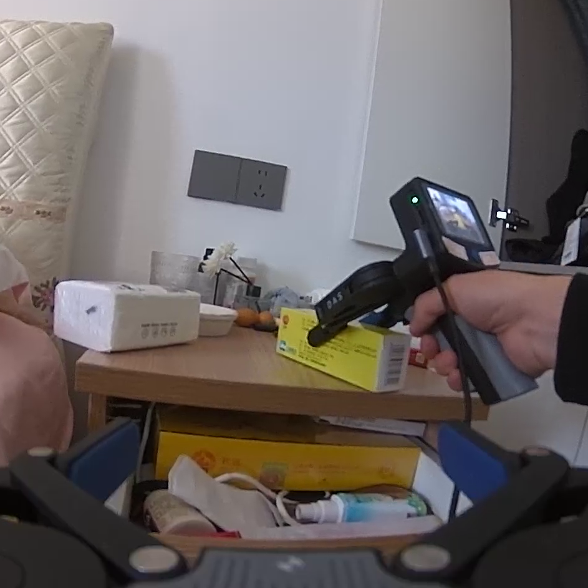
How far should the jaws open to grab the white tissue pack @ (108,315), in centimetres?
6.1 centimetres
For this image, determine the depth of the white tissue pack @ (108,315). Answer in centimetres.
38.9 centimetres
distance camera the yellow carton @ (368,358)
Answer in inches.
16.4 inches
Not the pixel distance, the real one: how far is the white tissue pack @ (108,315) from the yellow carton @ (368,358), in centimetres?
23.7 centimetres
